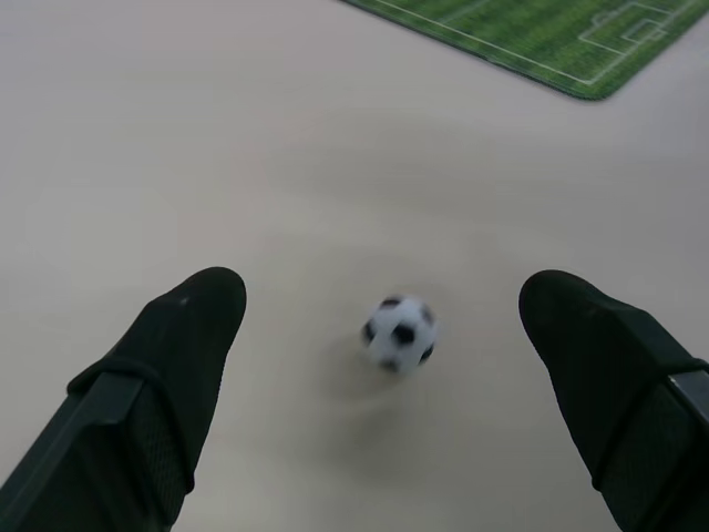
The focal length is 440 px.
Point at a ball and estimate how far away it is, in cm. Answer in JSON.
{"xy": [400, 333], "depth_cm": 12.1}
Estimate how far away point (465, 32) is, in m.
0.267
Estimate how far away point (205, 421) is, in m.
0.078
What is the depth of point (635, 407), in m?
0.066
